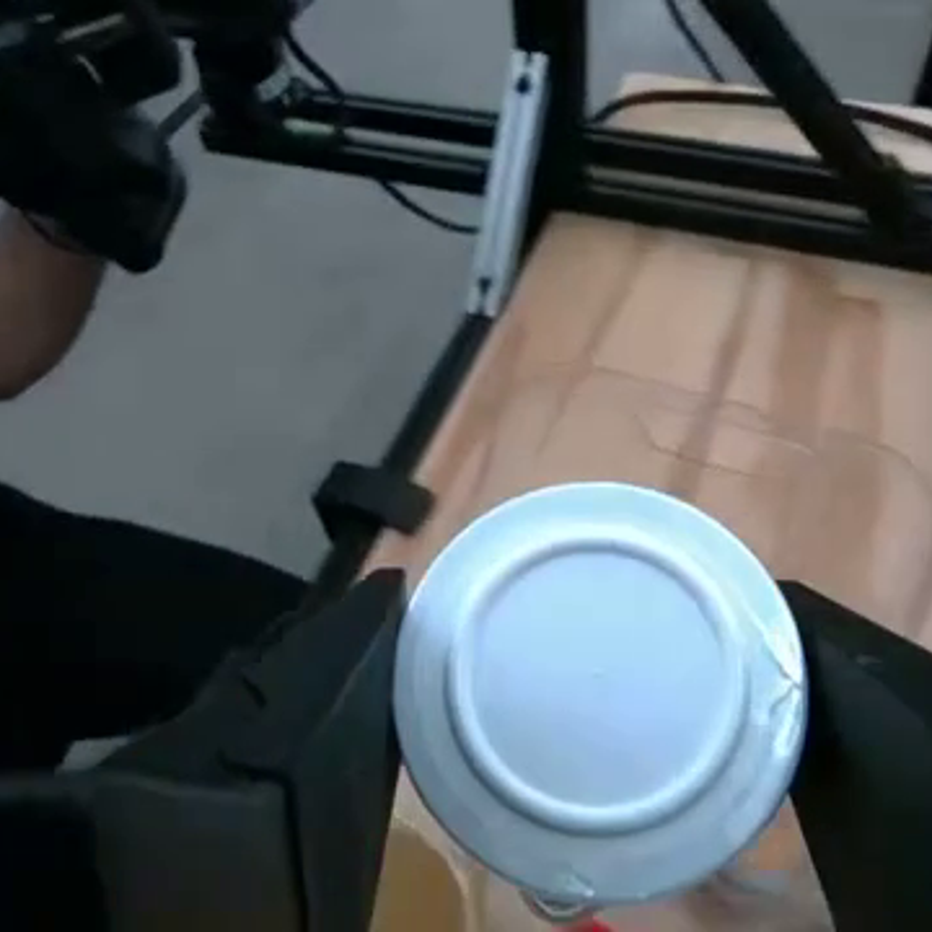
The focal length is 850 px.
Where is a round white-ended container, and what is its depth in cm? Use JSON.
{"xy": [594, 645], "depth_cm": 9.0}
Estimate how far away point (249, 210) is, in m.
1.948
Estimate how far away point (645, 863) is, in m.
0.083
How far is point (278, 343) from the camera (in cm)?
166.8
